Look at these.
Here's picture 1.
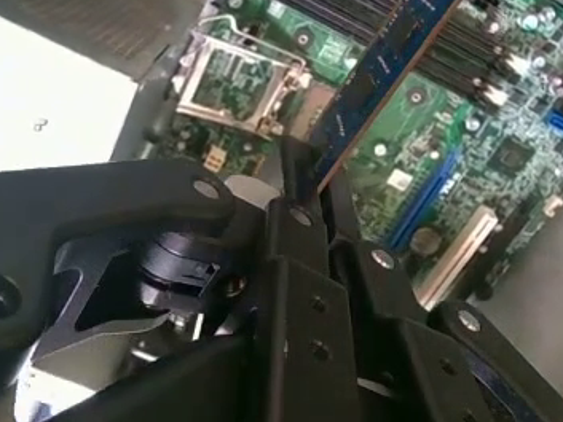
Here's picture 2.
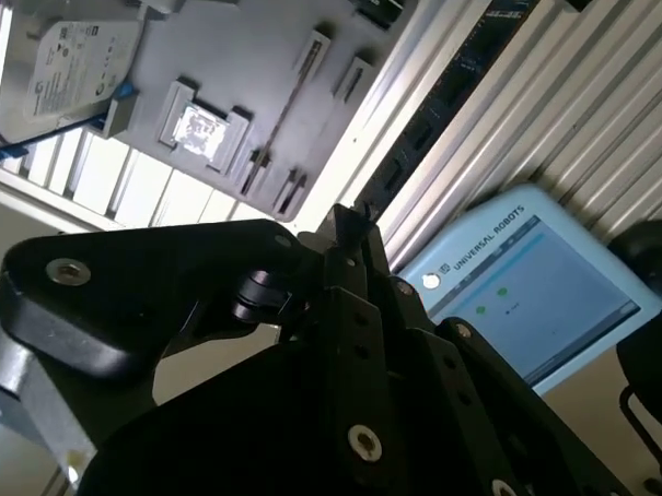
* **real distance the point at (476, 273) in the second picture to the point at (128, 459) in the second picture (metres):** 0.384
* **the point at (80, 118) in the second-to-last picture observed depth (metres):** 0.235
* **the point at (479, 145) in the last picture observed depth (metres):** 0.374
